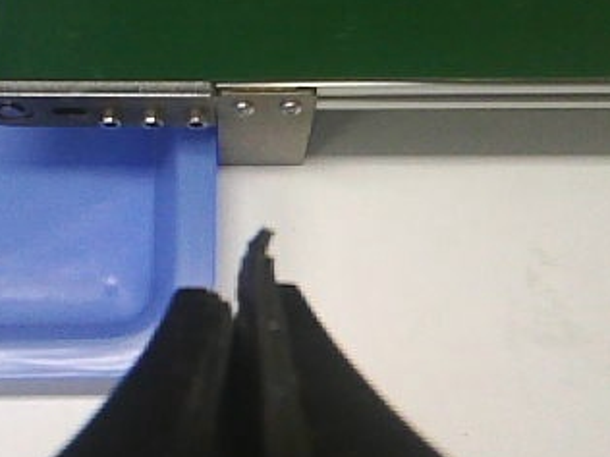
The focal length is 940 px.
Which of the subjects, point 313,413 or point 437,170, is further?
point 437,170

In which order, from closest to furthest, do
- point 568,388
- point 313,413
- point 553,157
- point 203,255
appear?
point 313,413 → point 203,255 → point 568,388 → point 553,157

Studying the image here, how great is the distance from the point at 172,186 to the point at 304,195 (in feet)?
0.173

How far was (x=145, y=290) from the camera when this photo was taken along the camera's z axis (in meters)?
0.348

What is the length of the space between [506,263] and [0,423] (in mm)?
190

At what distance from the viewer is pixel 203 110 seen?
308 mm

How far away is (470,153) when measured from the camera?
1.218ft

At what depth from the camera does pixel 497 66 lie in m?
0.314

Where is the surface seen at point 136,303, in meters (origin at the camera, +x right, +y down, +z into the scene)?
(-0.062, 0.027, 0.346)

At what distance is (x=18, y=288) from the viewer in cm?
34.4

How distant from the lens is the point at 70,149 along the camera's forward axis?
1.179ft

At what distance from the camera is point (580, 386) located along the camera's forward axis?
1.155 ft

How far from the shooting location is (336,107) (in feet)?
1.032

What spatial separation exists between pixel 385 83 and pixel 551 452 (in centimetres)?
14.1

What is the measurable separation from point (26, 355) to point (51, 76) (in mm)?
94

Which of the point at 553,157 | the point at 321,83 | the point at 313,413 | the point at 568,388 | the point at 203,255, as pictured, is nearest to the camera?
the point at 313,413

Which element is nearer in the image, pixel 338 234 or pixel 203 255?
pixel 203 255

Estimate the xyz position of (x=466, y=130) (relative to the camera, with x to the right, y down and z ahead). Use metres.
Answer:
(0.063, -0.039, 0.372)

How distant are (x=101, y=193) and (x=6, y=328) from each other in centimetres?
6.0

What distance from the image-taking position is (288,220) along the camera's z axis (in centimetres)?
35.9

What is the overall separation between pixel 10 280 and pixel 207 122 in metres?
0.098

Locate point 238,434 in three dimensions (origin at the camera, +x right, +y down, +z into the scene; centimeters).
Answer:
(-0.8, 2.4, 11.3)
